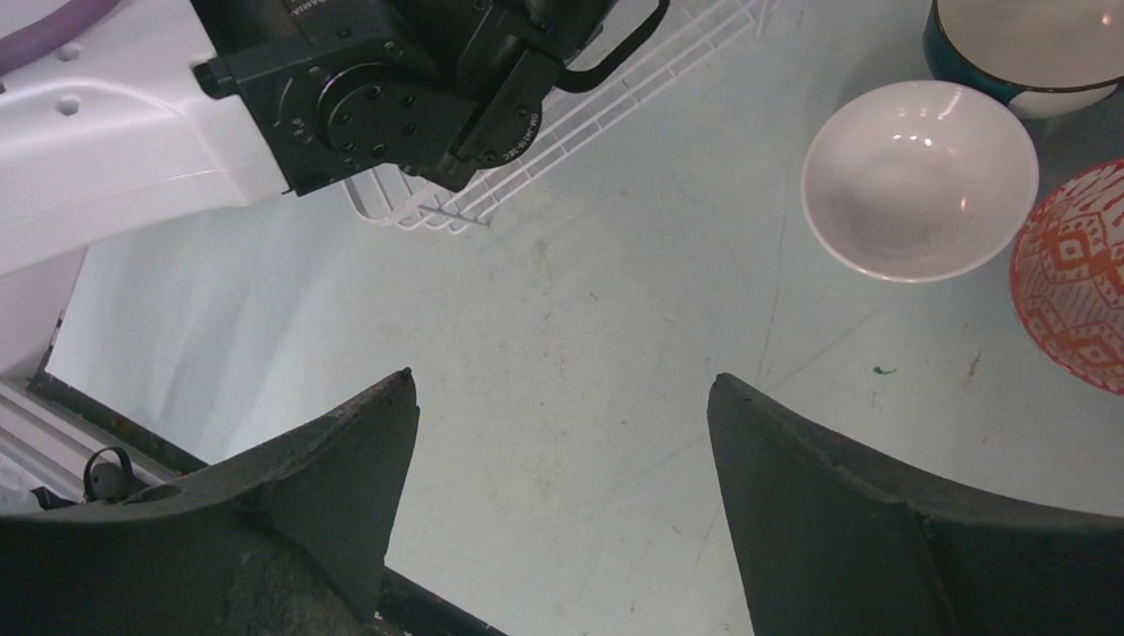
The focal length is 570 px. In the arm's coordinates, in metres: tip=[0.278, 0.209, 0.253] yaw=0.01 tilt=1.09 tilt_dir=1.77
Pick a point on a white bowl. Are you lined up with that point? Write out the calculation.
White bowl: at (919, 188)
Going straight down, the gripper lands at: (691, 400)
Gap right in the image: about 0.142 m
Gap up in the image: about 0.126 m
Image right, in the arm's axes = (cos(yaw), sin(yaw)) = (cos(0.01), sin(0.01)) = (1.000, 0.010)
Image up, in the arm's axes = (-sin(yaw), cos(yaw)) = (-0.010, 1.000)
Move = gap right * image right + gap up * image up = 0.142 * (1.000, 0.010) + 0.126 * (-0.010, 1.000) = (0.141, 0.127) m
Goal = tip + move = (0.278, 0.209) + (0.141, 0.127) = (0.419, 0.336) m
Distance to move = sqrt(0.141^2 + 0.127^2) = 0.190 m
Lined up (within 0.02 m)? 0.190 >= 0.02, so no
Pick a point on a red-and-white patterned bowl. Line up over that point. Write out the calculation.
Red-and-white patterned bowl: at (1067, 261)
Going straight down, the gripper lands at: (691, 400)
Gap right in the image: about 0.205 m
Gap up in the image: about 0.071 m
Image right, in the arm's axes = (cos(yaw), sin(yaw)) = (cos(0.01), sin(0.01)) = (1.000, 0.010)
Image up, in the arm's axes = (-sin(yaw), cos(yaw)) = (-0.010, 1.000)
Move = gap right * image right + gap up * image up = 0.205 * (1.000, 0.010) + 0.071 * (-0.010, 1.000) = (0.204, 0.073) m
Goal = tip + move = (0.278, 0.209) + (0.204, 0.073) = (0.482, 0.282) m
Distance to move = sqrt(0.204^2 + 0.073^2) = 0.217 m
Lined up before moving (within 0.02 m)? 0.217 >= 0.02, so no
